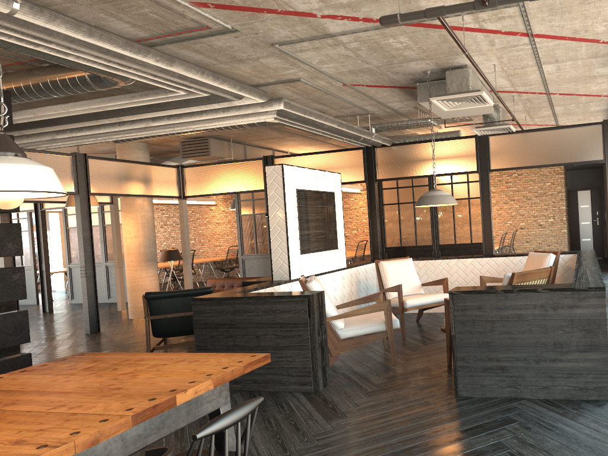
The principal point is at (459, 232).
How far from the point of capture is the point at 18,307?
317 inches

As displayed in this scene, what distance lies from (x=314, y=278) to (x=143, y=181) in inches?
220

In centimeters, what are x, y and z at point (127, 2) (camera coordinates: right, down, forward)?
(-242, -168, 359)

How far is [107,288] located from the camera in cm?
1124

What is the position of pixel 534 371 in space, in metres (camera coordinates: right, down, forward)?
(0.55, 1.03, 3.68)

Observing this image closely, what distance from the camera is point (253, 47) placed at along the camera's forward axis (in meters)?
4.62

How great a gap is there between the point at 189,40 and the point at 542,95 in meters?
4.59

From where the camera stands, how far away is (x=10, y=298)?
4.26 m

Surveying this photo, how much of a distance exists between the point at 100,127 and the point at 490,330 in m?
5.41

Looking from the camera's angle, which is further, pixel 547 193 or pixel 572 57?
pixel 547 193

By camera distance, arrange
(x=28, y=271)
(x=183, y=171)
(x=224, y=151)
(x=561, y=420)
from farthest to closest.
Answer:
(x=28, y=271) → (x=183, y=171) → (x=224, y=151) → (x=561, y=420)

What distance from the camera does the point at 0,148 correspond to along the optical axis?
1751mm

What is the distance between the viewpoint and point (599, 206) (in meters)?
14.6

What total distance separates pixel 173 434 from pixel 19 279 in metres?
2.30

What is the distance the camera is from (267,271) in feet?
33.5

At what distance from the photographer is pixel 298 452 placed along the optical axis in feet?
9.99

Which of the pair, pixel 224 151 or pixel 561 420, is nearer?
pixel 561 420

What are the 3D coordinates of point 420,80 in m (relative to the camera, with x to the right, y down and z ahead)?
(-0.50, -1.86, 6.02)

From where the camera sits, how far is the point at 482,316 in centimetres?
376

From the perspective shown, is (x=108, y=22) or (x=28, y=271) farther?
(x=28, y=271)

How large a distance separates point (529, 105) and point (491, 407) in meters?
5.40

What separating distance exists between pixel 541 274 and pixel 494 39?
2.32 m

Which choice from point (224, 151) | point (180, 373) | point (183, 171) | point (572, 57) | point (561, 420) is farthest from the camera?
point (183, 171)
